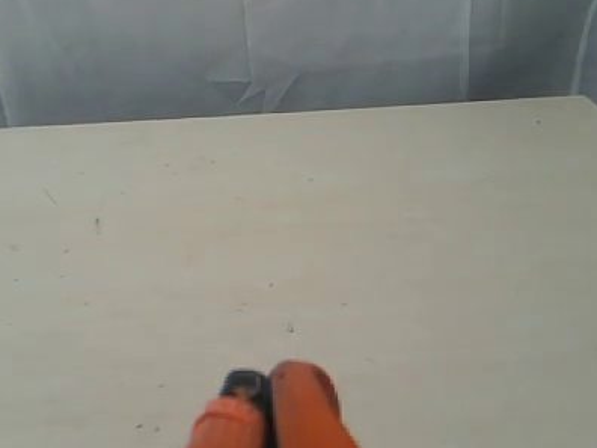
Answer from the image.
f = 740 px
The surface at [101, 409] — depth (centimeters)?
37.2 cm
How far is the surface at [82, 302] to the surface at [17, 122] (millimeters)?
373 mm
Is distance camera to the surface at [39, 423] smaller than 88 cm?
yep
